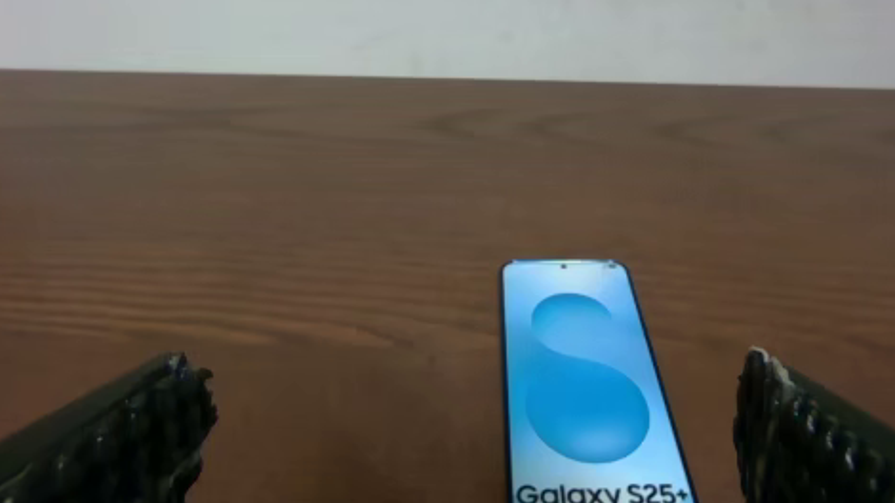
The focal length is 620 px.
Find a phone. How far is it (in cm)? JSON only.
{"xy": [595, 448], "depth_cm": 26.2}
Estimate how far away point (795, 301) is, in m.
0.352
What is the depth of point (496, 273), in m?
0.369
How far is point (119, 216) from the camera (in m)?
0.408
